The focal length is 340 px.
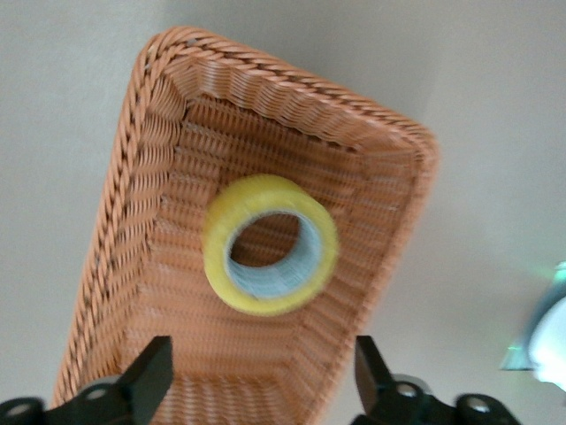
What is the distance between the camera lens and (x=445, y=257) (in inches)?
15.80

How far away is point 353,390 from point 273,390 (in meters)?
0.112

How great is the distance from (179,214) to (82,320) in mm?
107

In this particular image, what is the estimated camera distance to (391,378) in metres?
0.115

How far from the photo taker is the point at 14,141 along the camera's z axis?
0.250m

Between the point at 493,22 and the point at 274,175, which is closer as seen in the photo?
the point at 274,175

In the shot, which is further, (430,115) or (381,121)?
(430,115)

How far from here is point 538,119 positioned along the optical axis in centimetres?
37.7

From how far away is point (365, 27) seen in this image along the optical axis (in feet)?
0.964

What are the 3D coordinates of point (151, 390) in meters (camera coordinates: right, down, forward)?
(-0.050, 0.065, 0.127)

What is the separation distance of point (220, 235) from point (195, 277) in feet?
0.271

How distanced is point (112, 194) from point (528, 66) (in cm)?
41.1

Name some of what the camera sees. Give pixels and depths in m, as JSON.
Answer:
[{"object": "basket", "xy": [292, 84], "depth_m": 0.230}, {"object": "tape", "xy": [265, 305], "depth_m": 0.290}]

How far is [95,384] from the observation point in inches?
4.32

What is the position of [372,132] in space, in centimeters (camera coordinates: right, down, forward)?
(7.1, -6.8, 27.8)

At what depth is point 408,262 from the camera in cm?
38.8

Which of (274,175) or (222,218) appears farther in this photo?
(274,175)

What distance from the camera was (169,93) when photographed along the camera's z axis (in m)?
0.238
